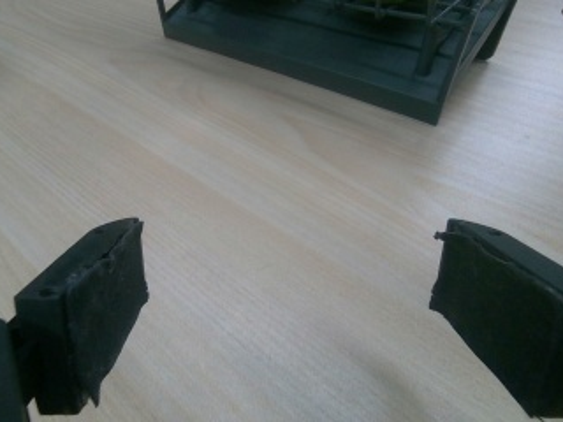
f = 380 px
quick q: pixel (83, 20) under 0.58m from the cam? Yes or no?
yes

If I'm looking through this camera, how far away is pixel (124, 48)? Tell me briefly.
About 0.301m.

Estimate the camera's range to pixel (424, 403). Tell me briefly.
Depth: 0.121m.

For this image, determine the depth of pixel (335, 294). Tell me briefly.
About 0.147m.

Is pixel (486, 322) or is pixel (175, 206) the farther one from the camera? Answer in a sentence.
My answer is pixel (175, 206).

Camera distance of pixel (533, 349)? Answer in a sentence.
The depth is 0.072m.

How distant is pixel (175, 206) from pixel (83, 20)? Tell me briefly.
0.281m

